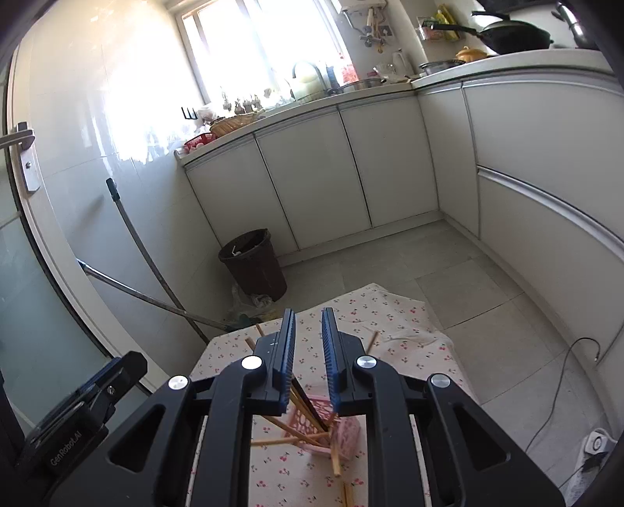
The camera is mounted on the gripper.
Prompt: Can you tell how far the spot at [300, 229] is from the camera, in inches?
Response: around 48.1 in

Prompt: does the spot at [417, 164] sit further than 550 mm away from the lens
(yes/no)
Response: yes

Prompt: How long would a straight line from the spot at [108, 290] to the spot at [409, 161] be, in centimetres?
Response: around 131.0 cm

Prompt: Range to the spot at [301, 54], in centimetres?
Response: around 120.6 cm

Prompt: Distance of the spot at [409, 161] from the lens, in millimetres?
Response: around 1039 mm

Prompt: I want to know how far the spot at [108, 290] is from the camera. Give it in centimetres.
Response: around 48.8 cm

